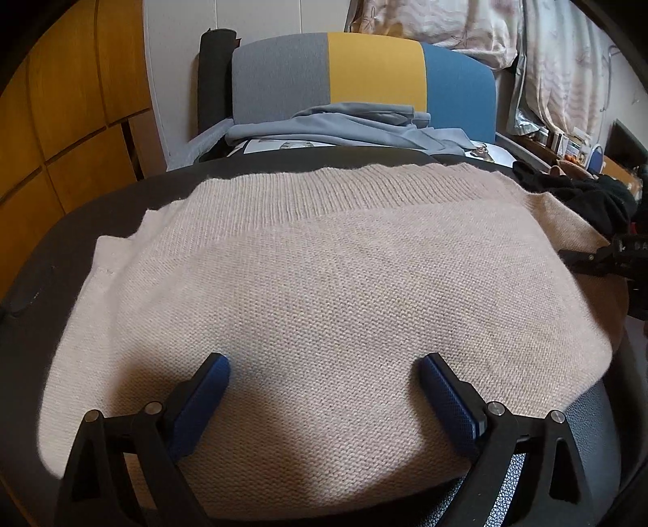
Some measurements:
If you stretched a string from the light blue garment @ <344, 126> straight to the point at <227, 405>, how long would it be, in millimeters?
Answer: 767
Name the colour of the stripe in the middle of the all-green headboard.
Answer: It isn't all green; the middle is yellow.
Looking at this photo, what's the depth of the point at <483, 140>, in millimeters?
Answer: 783
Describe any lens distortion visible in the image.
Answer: Strong wide-angle curvature, especially towards the edges.
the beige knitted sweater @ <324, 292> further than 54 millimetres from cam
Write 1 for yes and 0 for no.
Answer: 1
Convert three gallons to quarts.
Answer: Three gallons is equal to 12 quarts.
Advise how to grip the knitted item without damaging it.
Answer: Pinch a fold gently, without snagging the knit.
